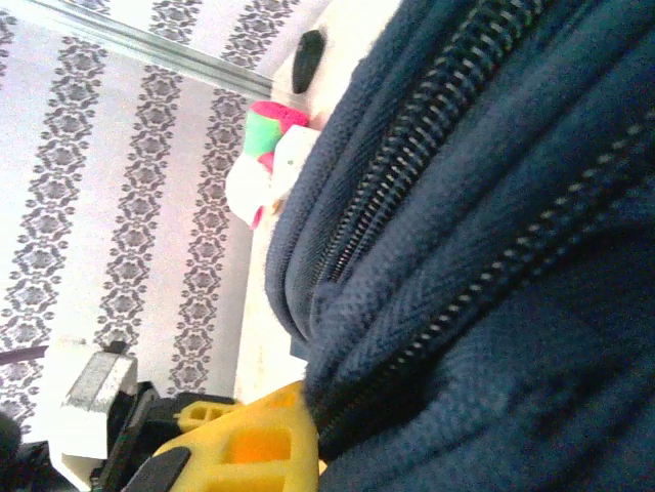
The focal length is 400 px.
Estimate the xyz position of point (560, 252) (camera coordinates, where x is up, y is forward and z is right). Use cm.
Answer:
(0.0, 5.9, 3.4)

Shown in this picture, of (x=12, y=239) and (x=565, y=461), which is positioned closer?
(x=565, y=461)

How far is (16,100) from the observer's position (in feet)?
2.173

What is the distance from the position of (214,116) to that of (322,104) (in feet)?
1.115

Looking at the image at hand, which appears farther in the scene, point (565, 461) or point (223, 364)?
point (223, 364)

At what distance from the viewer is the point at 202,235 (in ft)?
2.593

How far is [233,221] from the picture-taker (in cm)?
82.4

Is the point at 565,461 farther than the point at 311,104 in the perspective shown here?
No

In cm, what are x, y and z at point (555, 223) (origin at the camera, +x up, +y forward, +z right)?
(0.4, 5.7, 3.3)

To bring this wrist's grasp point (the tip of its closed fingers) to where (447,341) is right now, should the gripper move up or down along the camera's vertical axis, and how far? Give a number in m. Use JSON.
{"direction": "up", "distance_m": 0.021}

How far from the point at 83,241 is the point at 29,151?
17.0 cm

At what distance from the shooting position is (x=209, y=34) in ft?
2.410

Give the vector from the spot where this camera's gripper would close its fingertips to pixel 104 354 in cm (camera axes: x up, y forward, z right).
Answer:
(-2.2, 13.0, -12.5)

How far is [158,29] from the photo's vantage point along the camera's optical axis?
0.736m

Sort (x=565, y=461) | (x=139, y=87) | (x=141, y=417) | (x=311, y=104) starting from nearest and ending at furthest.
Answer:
1. (x=565, y=461)
2. (x=141, y=417)
3. (x=311, y=104)
4. (x=139, y=87)

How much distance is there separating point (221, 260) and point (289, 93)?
0.344 meters

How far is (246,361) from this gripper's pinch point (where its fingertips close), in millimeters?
638

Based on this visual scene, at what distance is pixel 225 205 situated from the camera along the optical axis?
819 millimetres

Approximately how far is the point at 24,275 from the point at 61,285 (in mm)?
55

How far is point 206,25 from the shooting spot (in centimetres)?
71.1

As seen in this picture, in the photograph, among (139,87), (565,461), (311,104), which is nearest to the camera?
(565,461)

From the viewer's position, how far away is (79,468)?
230 millimetres

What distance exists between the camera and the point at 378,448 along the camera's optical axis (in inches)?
2.48

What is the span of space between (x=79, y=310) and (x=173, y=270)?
0.546 ft

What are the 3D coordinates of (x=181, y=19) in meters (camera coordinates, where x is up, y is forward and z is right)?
(0.407, 0.706, -0.259)

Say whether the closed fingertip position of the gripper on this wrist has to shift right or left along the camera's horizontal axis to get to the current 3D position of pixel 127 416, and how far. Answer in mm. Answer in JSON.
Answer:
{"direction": "left", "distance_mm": 127}

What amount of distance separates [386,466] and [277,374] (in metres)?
0.536
